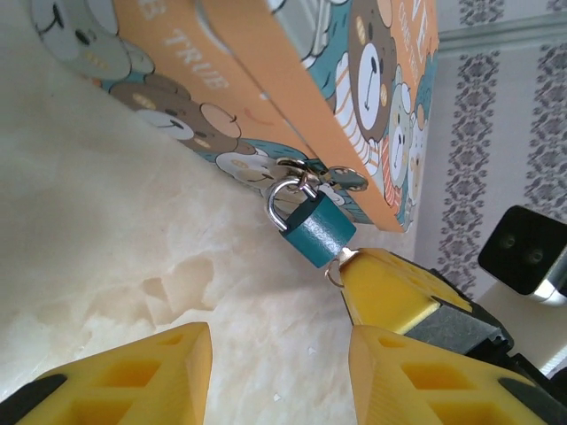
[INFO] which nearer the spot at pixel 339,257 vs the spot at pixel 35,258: the spot at pixel 35,258
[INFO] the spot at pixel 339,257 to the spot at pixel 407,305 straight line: 4 centimeters
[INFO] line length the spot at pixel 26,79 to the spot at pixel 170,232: 7 centimeters
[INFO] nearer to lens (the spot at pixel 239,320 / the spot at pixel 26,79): the spot at pixel 26,79
